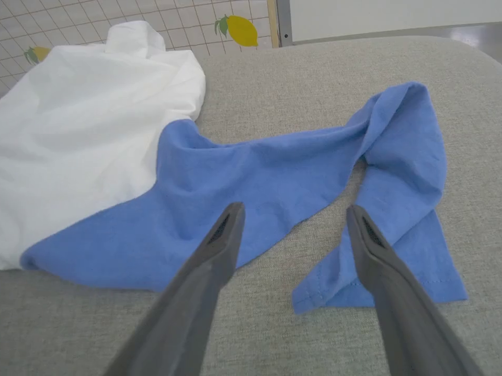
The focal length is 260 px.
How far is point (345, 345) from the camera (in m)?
0.127
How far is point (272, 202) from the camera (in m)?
0.178
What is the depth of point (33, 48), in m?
0.725
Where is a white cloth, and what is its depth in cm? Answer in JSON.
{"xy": [54, 154], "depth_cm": 20.6}
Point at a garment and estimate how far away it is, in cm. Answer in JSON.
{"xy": [124, 249], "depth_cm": 15.7}
